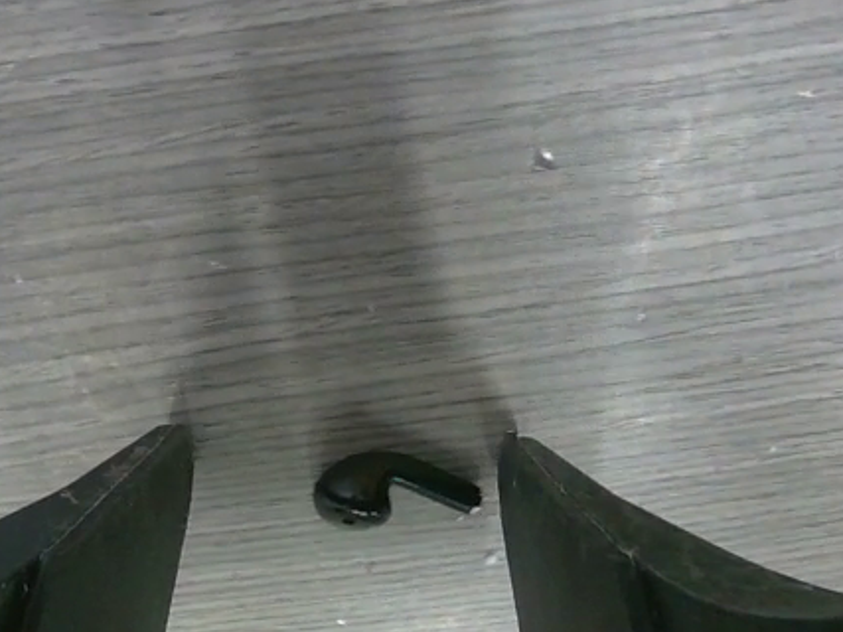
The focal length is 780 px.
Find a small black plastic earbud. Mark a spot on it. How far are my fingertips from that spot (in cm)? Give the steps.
Where the fingertips would meet: at (341, 447), depth ≈ 14.9 cm
Small black plastic earbud: at (350, 492), depth ≈ 15.2 cm
Ahead = object depth - fingertip depth = 15.2 - 14.9 = 0.3 cm
Right of the fingertips ≈ 0.2 cm
Down from the fingertips ≈ 0.9 cm
Total distance = sqrt(ahead^2 + right^2 + down^2) = sqrt(0.3^2 + 0.2^2 + 0.9^2) = 1.0 cm
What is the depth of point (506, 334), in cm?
14.4
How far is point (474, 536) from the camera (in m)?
0.159
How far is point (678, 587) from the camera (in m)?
0.075
